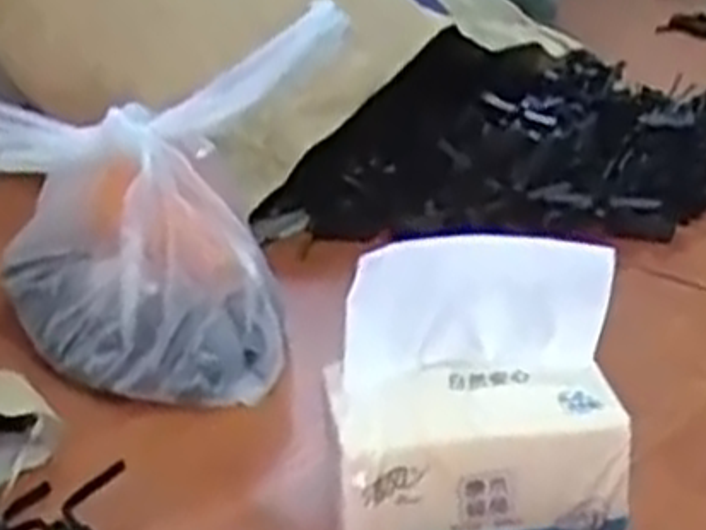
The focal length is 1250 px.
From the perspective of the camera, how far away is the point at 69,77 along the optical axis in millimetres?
1046

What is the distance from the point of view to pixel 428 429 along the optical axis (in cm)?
55.2

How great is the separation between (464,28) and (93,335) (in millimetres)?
435

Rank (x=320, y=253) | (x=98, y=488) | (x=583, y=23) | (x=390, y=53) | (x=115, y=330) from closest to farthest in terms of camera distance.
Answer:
1. (x=98, y=488)
2. (x=115, y=330)
3. (x=320, y=253)
4. (x=390, y=53)
5. (x=583, y=23)

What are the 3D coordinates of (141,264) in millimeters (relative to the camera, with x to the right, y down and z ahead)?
(-123, -1, 730)

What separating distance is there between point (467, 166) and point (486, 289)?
0.398m

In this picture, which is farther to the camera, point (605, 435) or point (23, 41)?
point (23, 41)

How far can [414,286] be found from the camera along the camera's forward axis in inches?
22.91

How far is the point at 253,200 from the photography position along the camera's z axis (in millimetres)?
877

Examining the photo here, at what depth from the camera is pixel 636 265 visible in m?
0.836

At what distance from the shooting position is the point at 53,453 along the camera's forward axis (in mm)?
675

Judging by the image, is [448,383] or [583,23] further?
[583,23]

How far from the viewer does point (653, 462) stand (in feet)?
2.120

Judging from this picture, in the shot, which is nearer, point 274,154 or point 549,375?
point 549,375

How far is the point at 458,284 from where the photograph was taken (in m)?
0.578

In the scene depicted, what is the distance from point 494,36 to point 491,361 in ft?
1.773

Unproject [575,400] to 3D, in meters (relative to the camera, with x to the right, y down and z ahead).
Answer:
(0.100, 0.061, 0.563)

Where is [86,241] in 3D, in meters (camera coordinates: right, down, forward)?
(-0.172, -0.015, 0.808)

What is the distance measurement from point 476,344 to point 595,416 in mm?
64

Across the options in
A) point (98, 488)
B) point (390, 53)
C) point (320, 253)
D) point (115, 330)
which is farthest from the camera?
point (390, 53)

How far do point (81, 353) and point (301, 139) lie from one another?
251 mm

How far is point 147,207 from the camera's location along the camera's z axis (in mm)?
727

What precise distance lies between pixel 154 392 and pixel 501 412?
0.772 ft
